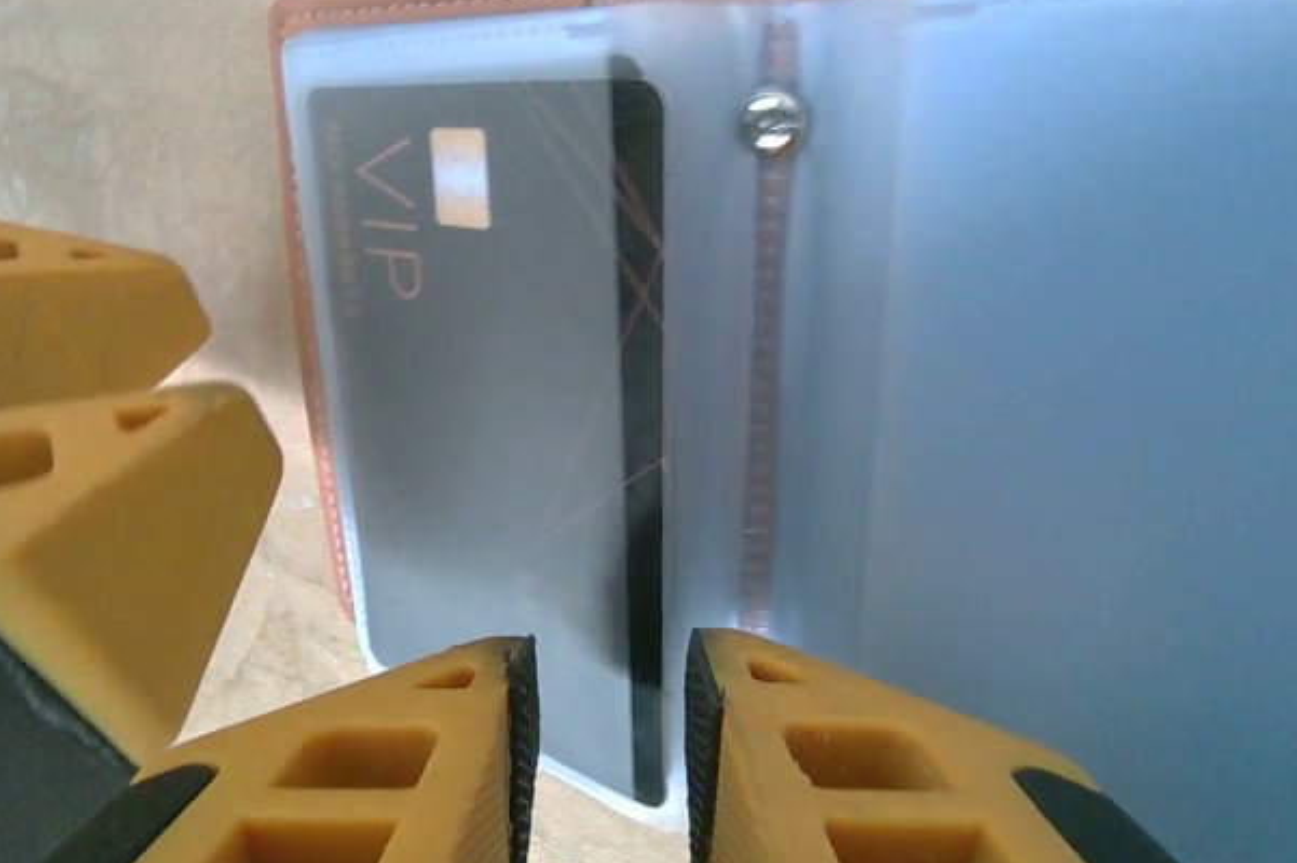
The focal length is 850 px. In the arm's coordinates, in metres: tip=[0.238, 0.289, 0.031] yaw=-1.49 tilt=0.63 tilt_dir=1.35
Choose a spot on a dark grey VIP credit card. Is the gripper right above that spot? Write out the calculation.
Dark grey VIP credit card: at (490, 212)
Going straight down, the gripper lands at: (644, 643)
Gap right in the image ≈ -0.019 m
Gap up in the image ≈ 0.049 m
Image right, in the arm's axes = (cos(yaw), sin(yaw)) = (cos(-1.49), sin(-1.49)) = (0.081, -0.997)
Image up, in the arm's axes = (-sin(yaw), cos(yaw)) = (0.997, 0.081)
Move = gap right × image right + gap up × image up = -0.019 × (0.081, -0.997) + 0.049 × (0.997, 0.081) = (0.047, 0.023) m
Target = tip + move = (0.238, 0.289) + (0.047, 0.023) = (0.285, 0.312) m
Distance to move = √(0.047² + 0.023²) = 0.052 m
Lined up (within 0.02 m)? 0.052 ≥ 0.02, so no
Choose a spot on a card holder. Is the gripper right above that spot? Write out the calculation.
Card holder: at (980, 378)
Going straight down, the gripper lands at: (644, 643)
Gap right in the image ≈ 0.031 m
Gap up in the image ≈ 0.035 m
Image right, in the arm's axes = (cos(yaw), sin(yaw)) = (cos(-1.49), sin(-1.49)) = (0.081, -0.997)
Image up, in the arm's axes = (-sin(yaw), cos(yaw)) = (0.997, 0.081)
Move = gap right × image right + gap up × image up = 0.031 × (0.081, -0.997) + 0.035 × (0.997, 0.081) = (0.037, -0.028) m
Target = tip + move = (0.238, 0.289) + (0.037, -0.028) = (0.275, 0.261) m
Distance to move = √(0.037² + (-0.028)²) = 0.046 m
Lined up (within 0.02 m)? 0.046 ≥ 0.02, so no
